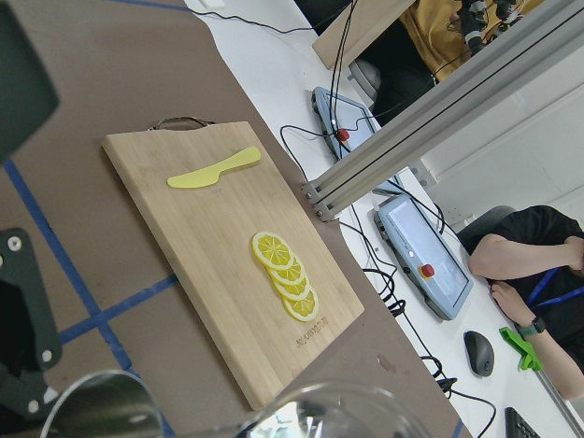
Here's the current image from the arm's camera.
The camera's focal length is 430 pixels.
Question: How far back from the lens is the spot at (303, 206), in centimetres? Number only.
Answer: 65.0

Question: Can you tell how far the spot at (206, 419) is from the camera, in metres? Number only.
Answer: 0.402

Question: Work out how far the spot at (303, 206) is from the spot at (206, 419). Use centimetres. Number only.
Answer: 33.6

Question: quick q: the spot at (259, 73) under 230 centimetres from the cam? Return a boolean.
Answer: True

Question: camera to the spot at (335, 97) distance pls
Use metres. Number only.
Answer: 1.049

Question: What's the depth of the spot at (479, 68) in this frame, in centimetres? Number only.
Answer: 49.9

